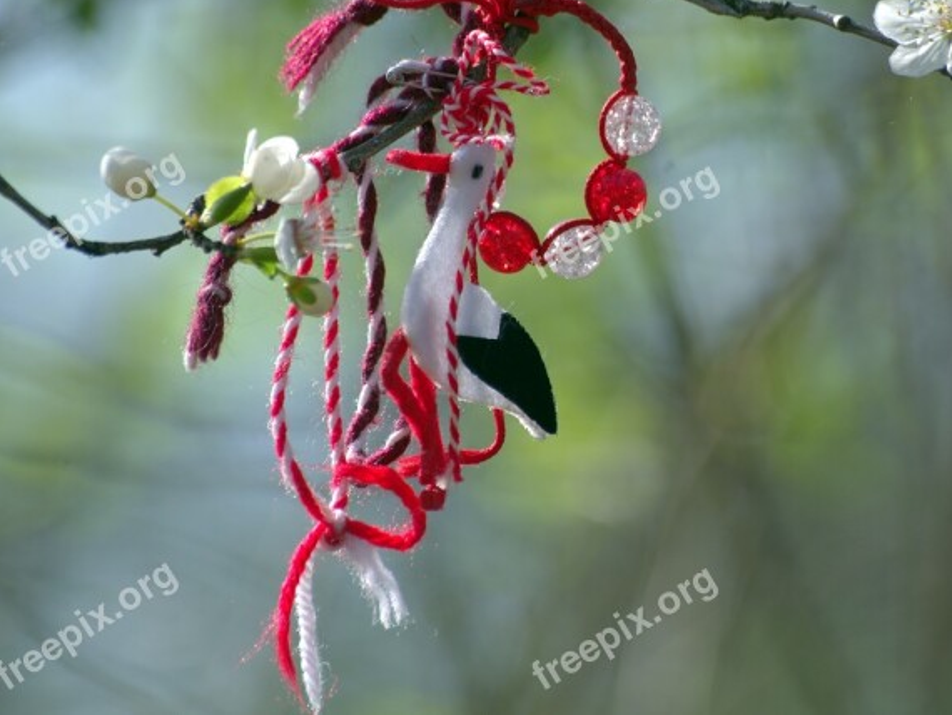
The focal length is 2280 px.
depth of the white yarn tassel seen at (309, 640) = 37.5cm
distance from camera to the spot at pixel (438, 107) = 39.1cm
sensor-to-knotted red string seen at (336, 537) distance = 37.8cm
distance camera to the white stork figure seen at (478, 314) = 38.8cm
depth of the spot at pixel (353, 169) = 38.3cm
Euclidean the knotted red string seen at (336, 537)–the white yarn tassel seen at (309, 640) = 1.7cm
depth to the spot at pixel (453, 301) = 38.2cm
